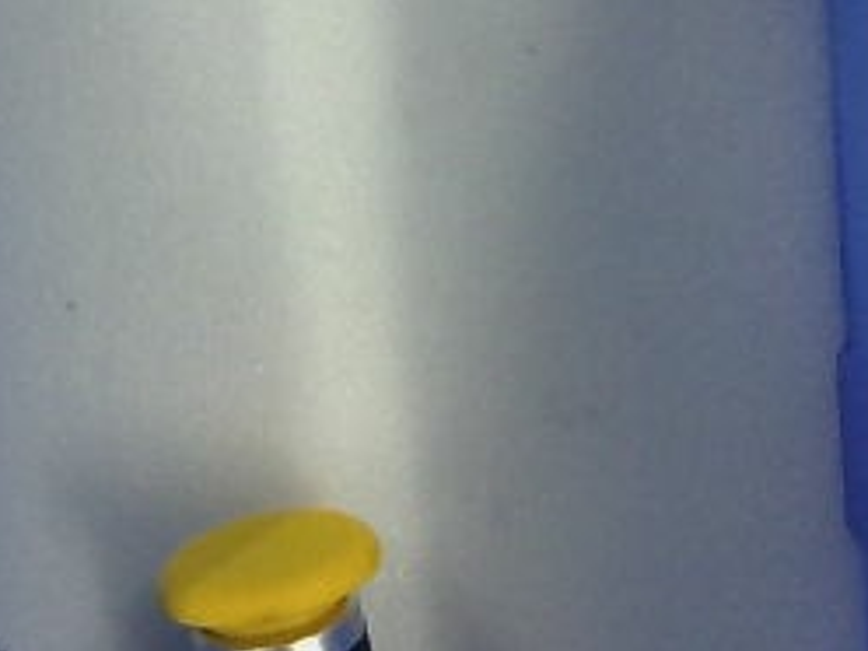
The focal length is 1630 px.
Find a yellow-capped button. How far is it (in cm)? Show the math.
Position in the image: (253, 582)
Edges: (161, 601), (381, 557)
Span in the image = sqrt((381 - 161)^2 + (601 - 557)^2) = 224 px
Physical span ≈ 3.7 cm
Distance = focal length * physical span / span in the image = 1630 * 3.7 / 224 = 26.9 cm
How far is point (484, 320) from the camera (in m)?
0.292
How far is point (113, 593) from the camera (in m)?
0.291
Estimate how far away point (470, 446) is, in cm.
29.2
